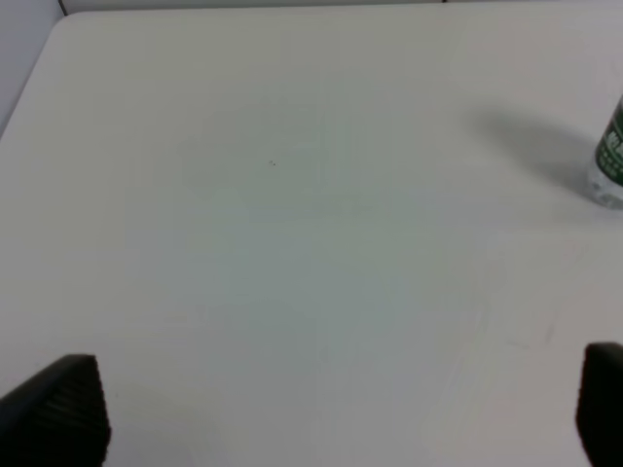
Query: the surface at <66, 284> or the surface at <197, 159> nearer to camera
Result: surface at <66, 284>
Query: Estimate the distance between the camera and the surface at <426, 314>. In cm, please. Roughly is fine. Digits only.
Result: 38
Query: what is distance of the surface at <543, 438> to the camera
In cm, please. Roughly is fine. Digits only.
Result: 33
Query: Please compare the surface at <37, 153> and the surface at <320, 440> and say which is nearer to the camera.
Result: surface at <320, 440>
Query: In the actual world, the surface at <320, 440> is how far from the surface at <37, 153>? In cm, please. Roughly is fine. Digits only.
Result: 33
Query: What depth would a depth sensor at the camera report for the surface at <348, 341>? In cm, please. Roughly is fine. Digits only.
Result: 37
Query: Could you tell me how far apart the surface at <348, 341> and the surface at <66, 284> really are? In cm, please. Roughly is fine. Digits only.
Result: 20
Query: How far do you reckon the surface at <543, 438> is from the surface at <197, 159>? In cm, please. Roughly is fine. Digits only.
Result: 32
